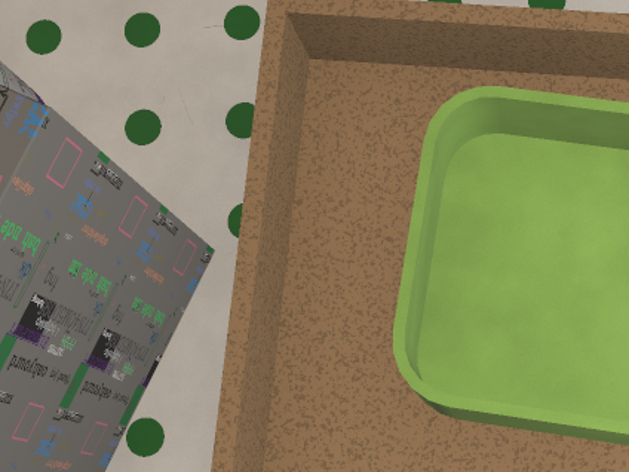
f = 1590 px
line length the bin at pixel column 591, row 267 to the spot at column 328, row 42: 169 mm
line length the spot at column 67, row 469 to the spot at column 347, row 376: 140 mm
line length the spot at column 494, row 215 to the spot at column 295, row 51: 126 mm
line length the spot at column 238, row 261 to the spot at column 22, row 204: 176 mm
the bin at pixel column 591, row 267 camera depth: 765 mm
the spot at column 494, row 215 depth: 777 mm
